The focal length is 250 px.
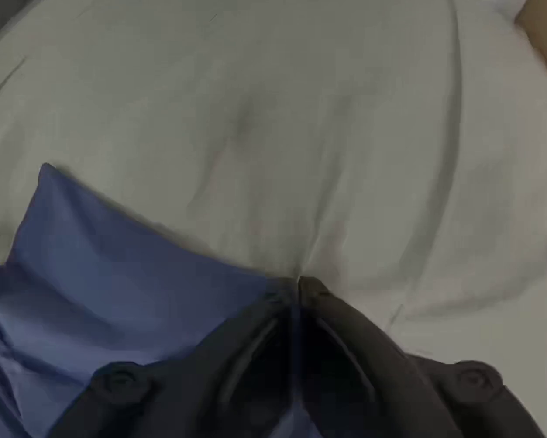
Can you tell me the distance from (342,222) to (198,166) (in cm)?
8.0

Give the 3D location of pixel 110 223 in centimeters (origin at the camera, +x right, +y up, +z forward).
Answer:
(-8.8, -0.5, 11.6)

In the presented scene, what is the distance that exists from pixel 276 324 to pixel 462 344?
0.362 feet

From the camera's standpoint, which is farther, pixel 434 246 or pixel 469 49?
pixel 469 49

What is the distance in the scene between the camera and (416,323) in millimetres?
107

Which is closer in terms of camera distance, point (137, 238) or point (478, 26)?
point (137, 238)

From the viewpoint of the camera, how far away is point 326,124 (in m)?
0.137

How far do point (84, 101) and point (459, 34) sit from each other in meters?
0.415

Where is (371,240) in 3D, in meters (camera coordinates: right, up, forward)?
(0.049, -0.012, 0.119)

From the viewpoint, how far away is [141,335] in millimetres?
104

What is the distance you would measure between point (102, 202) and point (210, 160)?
0.220 feet

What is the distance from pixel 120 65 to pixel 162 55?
3.8 centimetres

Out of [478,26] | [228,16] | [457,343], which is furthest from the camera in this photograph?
[478,26]

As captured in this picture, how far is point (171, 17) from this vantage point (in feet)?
0.559

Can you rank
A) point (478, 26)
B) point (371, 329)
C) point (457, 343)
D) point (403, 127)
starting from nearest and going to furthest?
1. point (371, 329)
2. point (457, 343)
3. point (403, 127)
4. point (478, 26)

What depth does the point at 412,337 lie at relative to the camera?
0.105 m

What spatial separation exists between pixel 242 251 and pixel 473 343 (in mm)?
142

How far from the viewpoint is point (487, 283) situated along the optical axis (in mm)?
112

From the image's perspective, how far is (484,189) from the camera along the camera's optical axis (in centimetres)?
12.9

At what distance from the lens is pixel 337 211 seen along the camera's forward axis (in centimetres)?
12.3

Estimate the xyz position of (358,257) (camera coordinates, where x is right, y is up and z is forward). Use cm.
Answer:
(4.1, -2.0, 11.7)

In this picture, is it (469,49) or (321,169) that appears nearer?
(321,169)

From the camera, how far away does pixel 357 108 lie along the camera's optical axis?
0.466ft
